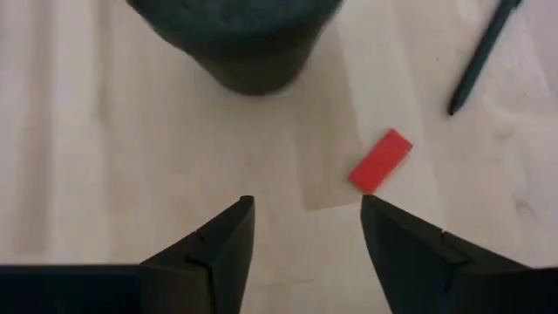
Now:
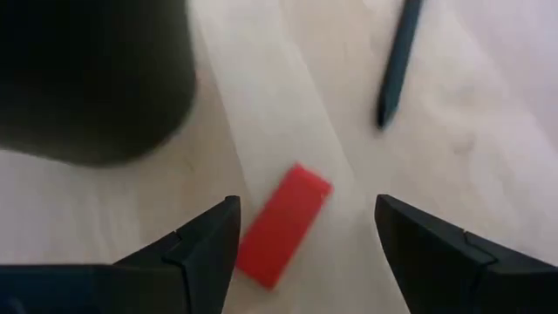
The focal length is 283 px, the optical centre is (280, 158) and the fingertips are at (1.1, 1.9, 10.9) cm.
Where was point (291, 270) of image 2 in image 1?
[381, 188]
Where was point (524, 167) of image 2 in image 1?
[543, 156]
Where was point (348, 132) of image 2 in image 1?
[428, 114]
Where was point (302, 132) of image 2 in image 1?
[399, 109]
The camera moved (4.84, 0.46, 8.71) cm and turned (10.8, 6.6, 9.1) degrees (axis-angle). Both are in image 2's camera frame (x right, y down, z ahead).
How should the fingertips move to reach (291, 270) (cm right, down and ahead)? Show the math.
In image 1: (381, 188)
Lens distortion: small
Without the rotation = (381, 188) rotated by (-10.8, -6.6, -9.1) degrees = (356, 227)
Disparity in x = 356 - 291 = 65 px
Pixels from centre = 356 - 280 = 76 px
Depth = (focal length * move right - pixels from centre * move ahead) / disparity = (283 * 4.84 - 76 * 8.71) / 65 = (1369.72 - 661.96) / 65 = 707.76 / 65 = 10.9 cm
Right of the camera = (x - centre x) * depth / focal length = (291 - 280) * 10.9 / 283 = 0.4 cm
Down from the camera = (y - centre y) * depth / focal length = (270 - 158) * 10.9 / 283 = 4.3 cm
From the fingertips = (right, down, depth) - fingertips = (0.4, 4.3, 10.9) - (1.1, 1.9, 10.9) = (-0.7, 2.4, 0.0) cm
Between the fingers? no
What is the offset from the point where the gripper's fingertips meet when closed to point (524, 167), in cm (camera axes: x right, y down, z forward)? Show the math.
In image 1: (543, 156)
Lens distortion: small
Without the rotation = (543, 156) rotated by (-10.8, -6.6, -9.1) degrees = (489, 172)
Disparity in x = 489 - 524 = -35 px
Pixels from centre = 489 - 280 = 209 px
Depth = (focal length * move right - pixels from centre * move ahead) / disparity = (283 * 4.84 - 209 * 8.71) / (-35) = (1369.72 - 1820.39) / (-35) = -450.67 / (-35) = 12.9 cm
Right of the camera ~ 11.3 cm
Down from the camera ~ 0.4 cm
From the fingertips = (right, down, depth) - fingertips = (11.3, 0.4, 12.9) - (1.1, 1.9, 10.9) = (10.2, -1.5, 2.0) cm
Between the fingers? no
